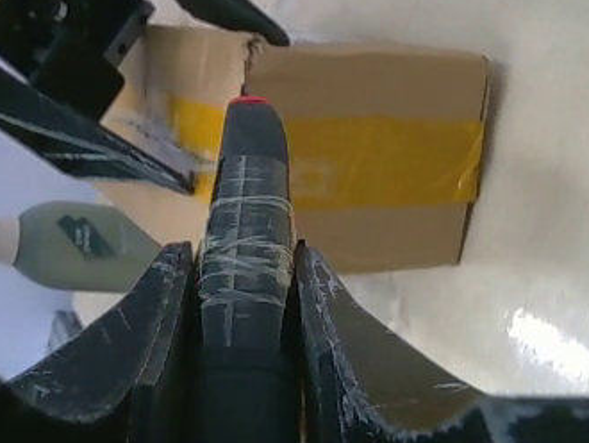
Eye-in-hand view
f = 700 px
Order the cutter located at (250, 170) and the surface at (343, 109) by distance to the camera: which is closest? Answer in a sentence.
Checking the cutter located at (250, 170) against the surface at (343, 109), the one with less depth is the cutter located at (250, 170).

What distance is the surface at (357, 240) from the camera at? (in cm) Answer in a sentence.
The estimated depth of the surface at (357, 240) from the camera is 33.8 cm.

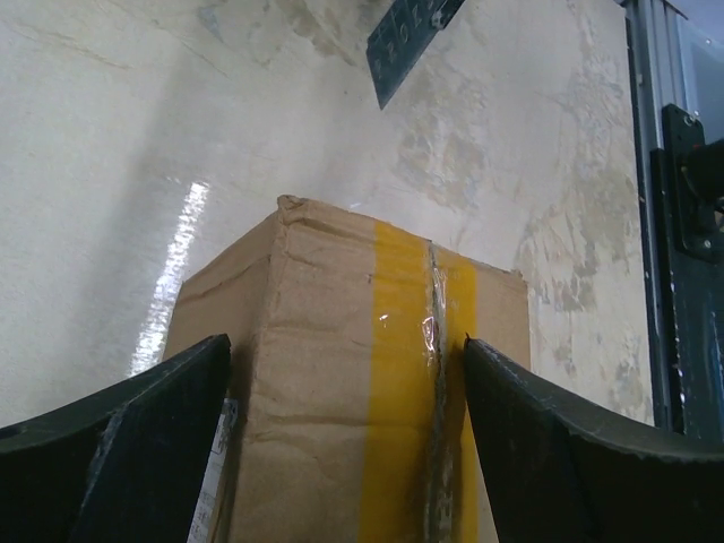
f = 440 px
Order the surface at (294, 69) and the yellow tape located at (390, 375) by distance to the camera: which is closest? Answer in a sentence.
Checking the surface at (294, 69) against the yellow tape located at (390, 375), the one with less depth is the yellow tape located at (390, 375).

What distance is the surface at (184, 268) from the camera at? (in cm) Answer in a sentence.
The estimated depth of the surface at (184, 268) from the camera is 25.3 cm.

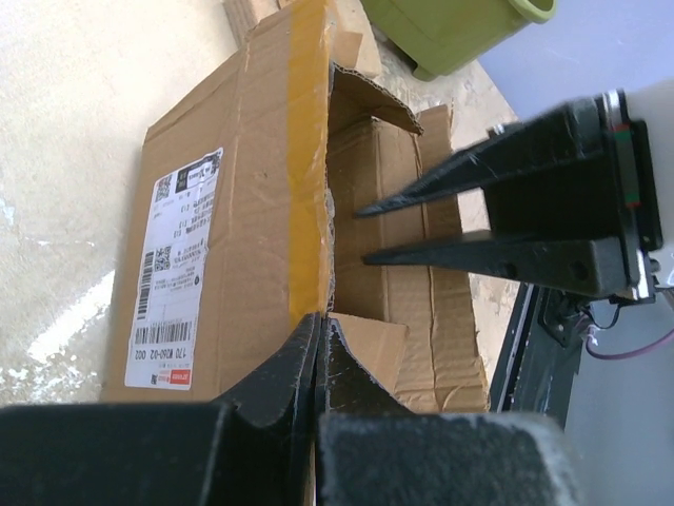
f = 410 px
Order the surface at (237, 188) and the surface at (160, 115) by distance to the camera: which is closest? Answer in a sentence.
Checking the surface at (237, 188) against the surface at (160, 115), the one with less depth is the surface at (237, 188).

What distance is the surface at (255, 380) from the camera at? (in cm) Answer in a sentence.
The estimated depth of the surface at (255, 380) from the camera is 8.8 cm.

